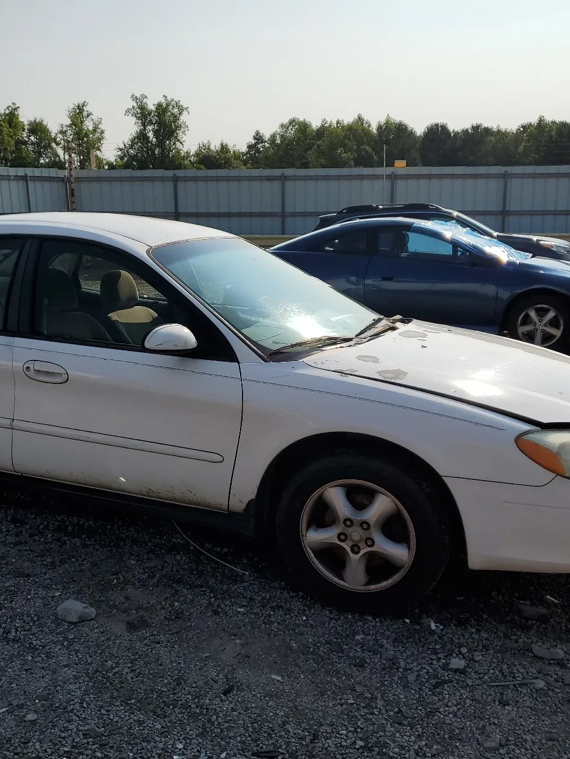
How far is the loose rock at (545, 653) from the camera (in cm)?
302.9
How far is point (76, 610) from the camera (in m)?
3.324
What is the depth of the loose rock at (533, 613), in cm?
332.0
